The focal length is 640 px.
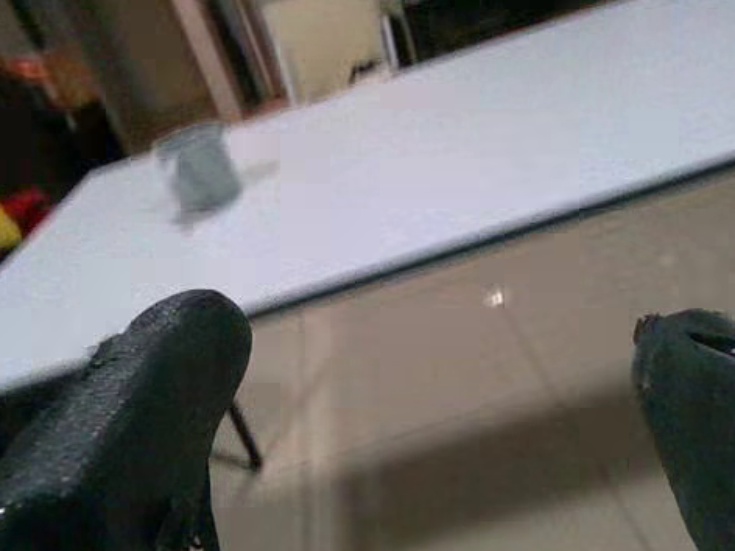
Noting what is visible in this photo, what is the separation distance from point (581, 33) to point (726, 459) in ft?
3.177

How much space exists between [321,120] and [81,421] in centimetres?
89.3

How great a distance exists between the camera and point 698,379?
0.266ft

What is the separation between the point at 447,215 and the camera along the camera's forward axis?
0.530 m

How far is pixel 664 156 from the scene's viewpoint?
50.3cm

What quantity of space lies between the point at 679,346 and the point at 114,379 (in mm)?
74

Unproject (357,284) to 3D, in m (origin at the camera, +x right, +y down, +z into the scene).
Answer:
(-0.007, 0.007, 0.487)

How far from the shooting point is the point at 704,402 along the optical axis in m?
0.080

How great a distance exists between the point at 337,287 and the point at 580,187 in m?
0.208

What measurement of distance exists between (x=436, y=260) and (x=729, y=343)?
405mm

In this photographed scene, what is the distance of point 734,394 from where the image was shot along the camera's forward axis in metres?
0.074

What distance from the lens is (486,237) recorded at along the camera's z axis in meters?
0.482

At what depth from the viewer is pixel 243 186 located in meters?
0.769

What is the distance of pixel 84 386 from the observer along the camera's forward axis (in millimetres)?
74

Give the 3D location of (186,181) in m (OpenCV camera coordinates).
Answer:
(-0.199, -0.103, 0.705)

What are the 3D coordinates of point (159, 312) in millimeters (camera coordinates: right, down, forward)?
(-30, 5, 92)

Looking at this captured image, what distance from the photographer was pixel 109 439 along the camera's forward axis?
0.207 ft
